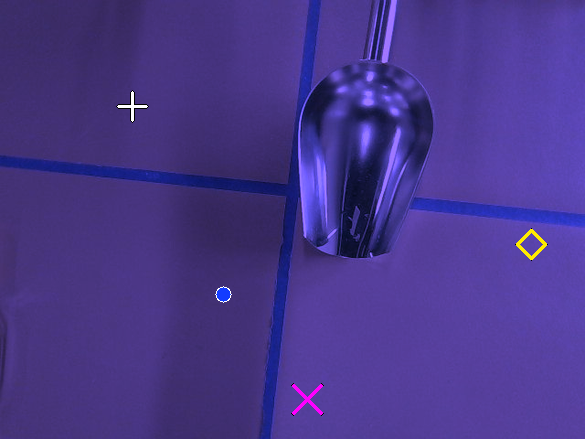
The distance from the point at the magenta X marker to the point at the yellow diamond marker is 218 mm.
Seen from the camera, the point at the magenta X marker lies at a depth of 345 mm.
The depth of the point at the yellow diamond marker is 333 mm.
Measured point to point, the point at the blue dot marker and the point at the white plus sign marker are 179 mm apart.
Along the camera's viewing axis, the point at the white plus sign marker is 365 mm out.
